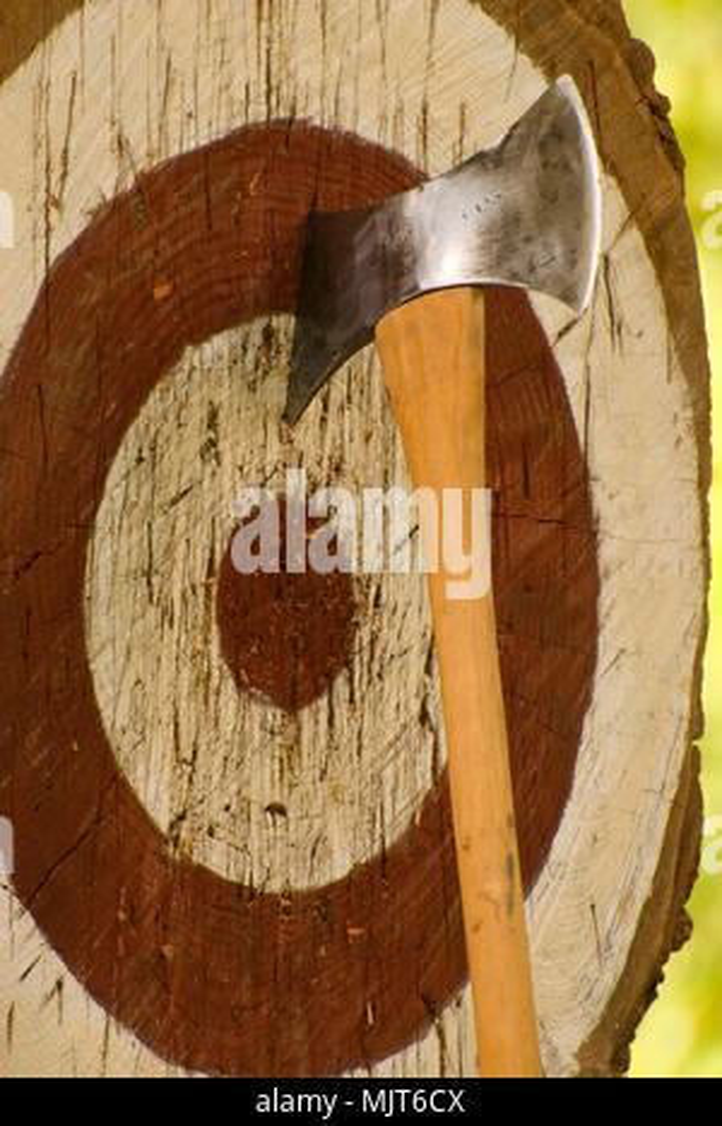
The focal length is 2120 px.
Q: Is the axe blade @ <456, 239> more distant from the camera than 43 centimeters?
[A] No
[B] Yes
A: B
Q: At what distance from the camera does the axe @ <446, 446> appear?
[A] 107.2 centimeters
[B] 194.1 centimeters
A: A
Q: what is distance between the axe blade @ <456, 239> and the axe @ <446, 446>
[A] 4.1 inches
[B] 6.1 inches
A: A
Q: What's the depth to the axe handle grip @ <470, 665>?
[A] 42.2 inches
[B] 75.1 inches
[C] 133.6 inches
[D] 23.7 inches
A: A
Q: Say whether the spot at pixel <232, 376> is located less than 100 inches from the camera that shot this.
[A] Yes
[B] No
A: A
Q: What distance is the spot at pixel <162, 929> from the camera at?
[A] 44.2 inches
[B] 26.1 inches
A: A
